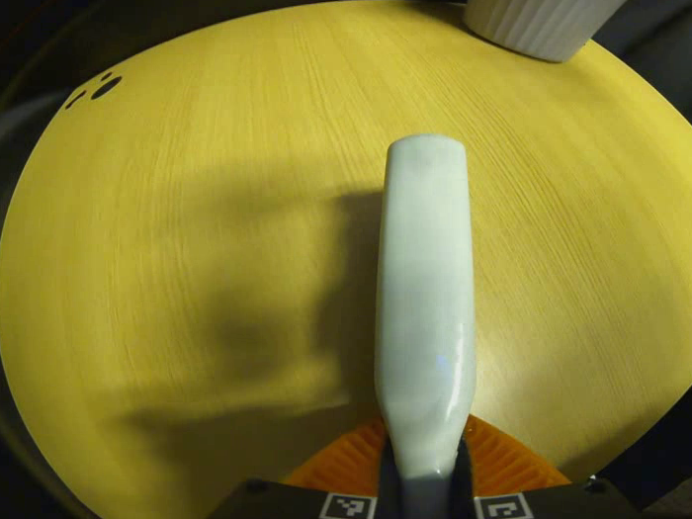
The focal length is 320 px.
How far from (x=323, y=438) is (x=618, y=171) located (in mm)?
328

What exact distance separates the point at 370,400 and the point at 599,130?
0.333 metres

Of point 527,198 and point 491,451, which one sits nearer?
point 491,451

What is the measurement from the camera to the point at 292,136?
0.618 ft

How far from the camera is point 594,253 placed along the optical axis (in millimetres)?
168

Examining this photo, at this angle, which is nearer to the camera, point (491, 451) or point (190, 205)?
point (491, 451)

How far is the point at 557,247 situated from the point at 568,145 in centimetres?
11.5

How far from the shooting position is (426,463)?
83 millimetres

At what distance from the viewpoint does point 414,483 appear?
82 mm

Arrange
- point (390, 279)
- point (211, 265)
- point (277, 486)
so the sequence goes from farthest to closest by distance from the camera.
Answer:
point (211, 265) > point (390, 279) > point (277, 486)

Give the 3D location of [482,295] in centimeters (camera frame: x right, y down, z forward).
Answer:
(7.4, 2.2, 15.8)

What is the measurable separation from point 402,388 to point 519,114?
0.806 ft

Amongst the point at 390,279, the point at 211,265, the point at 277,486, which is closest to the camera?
the point at 277,486

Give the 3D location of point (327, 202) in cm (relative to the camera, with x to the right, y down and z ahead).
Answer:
(-1.1, -3.6, 17.4)

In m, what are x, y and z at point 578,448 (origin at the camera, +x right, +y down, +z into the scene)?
(0.137, 0.137, 0.124)

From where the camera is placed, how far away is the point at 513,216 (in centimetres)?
17.5

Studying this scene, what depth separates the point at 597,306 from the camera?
156 millimetres

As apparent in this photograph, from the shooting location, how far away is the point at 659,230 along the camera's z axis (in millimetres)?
180

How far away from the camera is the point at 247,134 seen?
0.189 metres

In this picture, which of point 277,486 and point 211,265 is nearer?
point 277,486

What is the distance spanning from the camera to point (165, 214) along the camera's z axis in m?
0.172

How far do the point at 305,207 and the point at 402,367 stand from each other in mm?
114

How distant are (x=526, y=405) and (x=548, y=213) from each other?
0.141 meters
